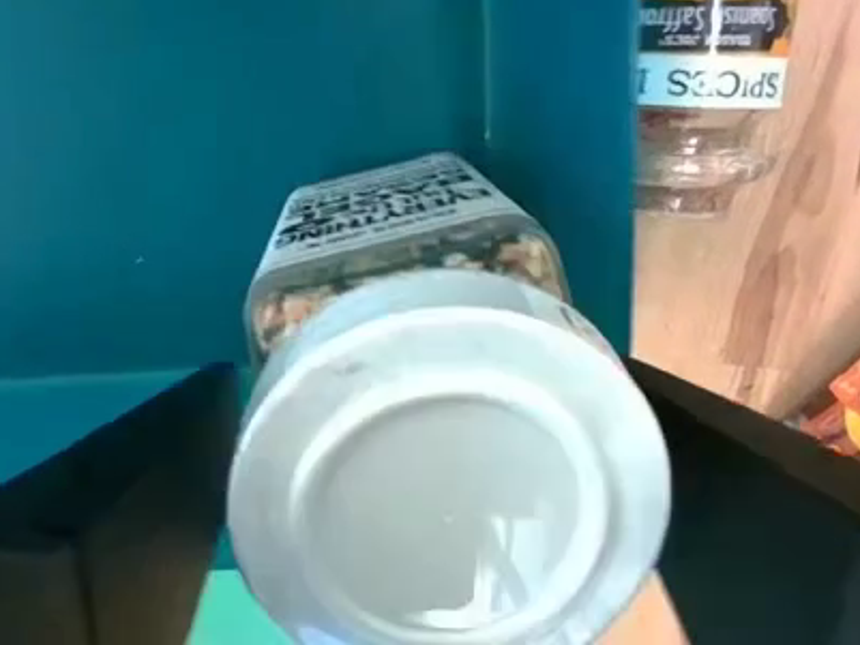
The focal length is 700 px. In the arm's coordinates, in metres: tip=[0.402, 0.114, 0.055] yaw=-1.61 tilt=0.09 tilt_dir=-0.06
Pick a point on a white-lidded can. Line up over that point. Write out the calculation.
White-lidded can: at (451, 470)
Spot straight below the gripper: (424, 386)
Error right in the image: about -0.001 m
Error up in the image: about 0.009 m, after correcting for the viewing angle (in raw pixels, the point is below the landing spot)
Image right, in the arm's axes = (cos(yaw), sin(yaw)) = (cos(-1.61), sin(-1.61)) = (-0.039, -0.999)
Image up, in the arm's axes = (-sin(yaw), cos(yaw)) = (0.999, -0.039)
Move = error right * image right + error up * image up = -0.001 * (-0.039, -0.999) + 0.009 * (0.999, -0.039) = (0.009, 0.001) m
Goal = tip + move = (0.402, 0.114) + (0.009, 0.001) = (0.411, 0.115) m
Distance to move = sqrt(0.009^2 + 0.001^2) = 0.009 m
Lined up to begin with (within 0.02 m)? 0.009 < 0.02, so yes
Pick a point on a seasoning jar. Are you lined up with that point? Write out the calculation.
Seasoning jar: at (419, 215)
Spot straight below the gripper: (424, 386)
Error right in the image: about -0.001 m
Error up in the image: about 0.025 m
Image right, in the arm's axes = (cos(yaw), sin(yaw)) = (cos(-1.61), sin(-1.61)) = (-0.039, -0.999)
Image up, in the arm's axes = (-sin(yaw), cos(yaw)) = (0.999, -0.039)
Move = error right * image right + error up * image up = -0.001 * (-0.039, -0.999) + 0.025 * (0.999, -0.039) = (0.025, 0.000) m
Goal = tip + move = (0.402, 0.114) + (0.025, 0.000) = (0.427, 0.114) m
Distance to move = sqrt(0.025^2 + 0.000^2) = 0.025 m
Lined up (within 0.02 m)? 0.025 >= 0.02, so no
